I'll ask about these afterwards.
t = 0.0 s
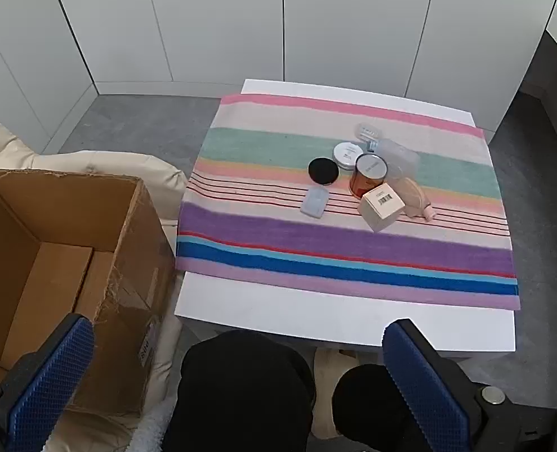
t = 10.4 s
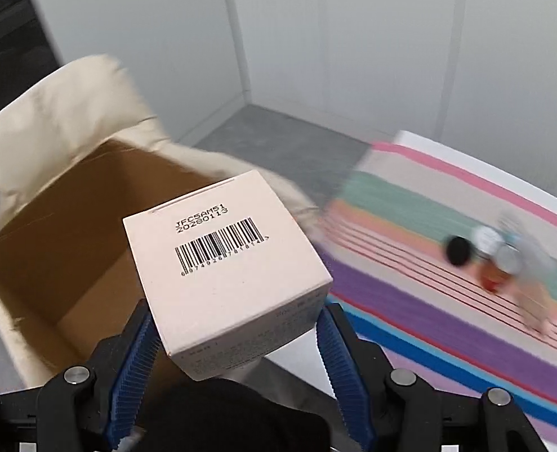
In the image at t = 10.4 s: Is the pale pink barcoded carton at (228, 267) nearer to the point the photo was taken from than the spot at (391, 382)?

No.

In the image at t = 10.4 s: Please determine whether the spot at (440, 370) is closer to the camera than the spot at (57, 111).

Yes.

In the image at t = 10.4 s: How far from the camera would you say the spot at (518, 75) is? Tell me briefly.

Somewhere near 0.774m.

